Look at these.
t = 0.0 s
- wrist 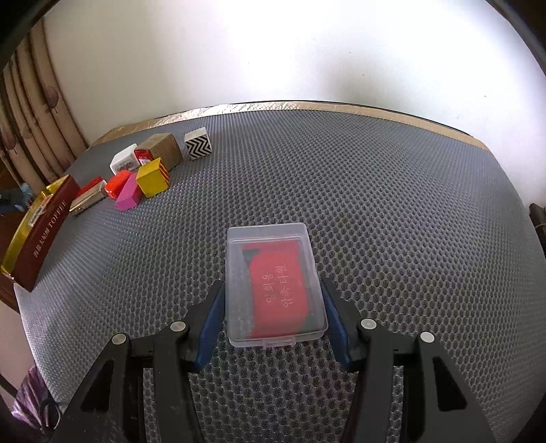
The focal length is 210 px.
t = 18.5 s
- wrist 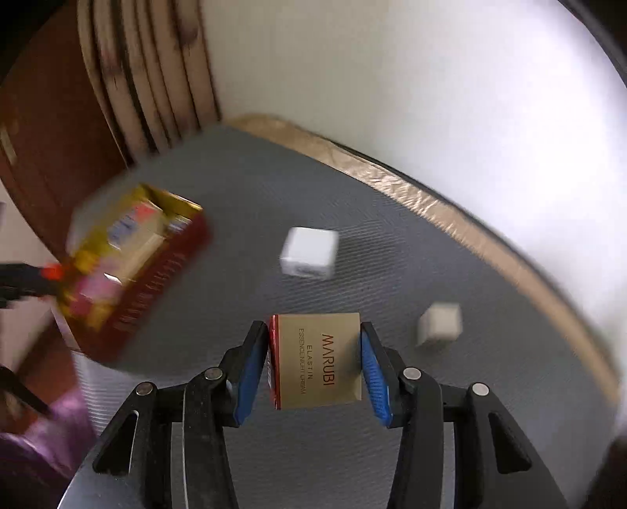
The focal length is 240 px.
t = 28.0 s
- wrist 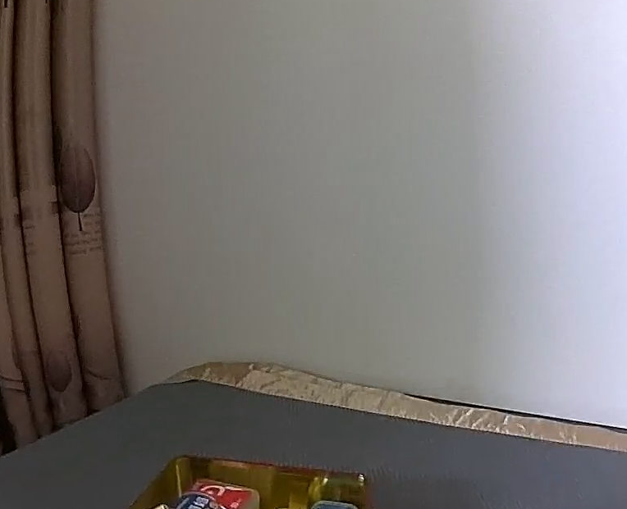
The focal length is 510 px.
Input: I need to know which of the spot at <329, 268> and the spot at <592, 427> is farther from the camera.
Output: the spot at <329, 268>
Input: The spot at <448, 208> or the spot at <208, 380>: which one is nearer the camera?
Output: the spot at <448, 208>
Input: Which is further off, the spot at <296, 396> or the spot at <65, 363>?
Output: the spot at <65, 363>
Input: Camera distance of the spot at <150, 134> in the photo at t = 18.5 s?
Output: ~64.4cm
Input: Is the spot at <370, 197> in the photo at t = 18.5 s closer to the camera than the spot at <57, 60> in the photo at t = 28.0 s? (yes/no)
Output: yes
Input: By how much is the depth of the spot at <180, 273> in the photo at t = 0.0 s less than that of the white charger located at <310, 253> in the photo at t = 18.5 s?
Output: 11.1cm
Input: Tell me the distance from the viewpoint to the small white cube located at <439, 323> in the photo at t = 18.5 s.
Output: ~20.1cm
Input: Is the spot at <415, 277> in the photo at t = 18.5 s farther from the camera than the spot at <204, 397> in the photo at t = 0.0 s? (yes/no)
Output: yes
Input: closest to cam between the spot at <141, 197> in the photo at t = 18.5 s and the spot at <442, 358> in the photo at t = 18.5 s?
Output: the spot at <442, 358> in the photo at t = 18.5 s
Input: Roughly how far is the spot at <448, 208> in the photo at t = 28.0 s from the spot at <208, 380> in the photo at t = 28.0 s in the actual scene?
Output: ~43.5cm
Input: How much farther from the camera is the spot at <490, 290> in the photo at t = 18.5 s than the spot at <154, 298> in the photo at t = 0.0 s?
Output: 11.1cm
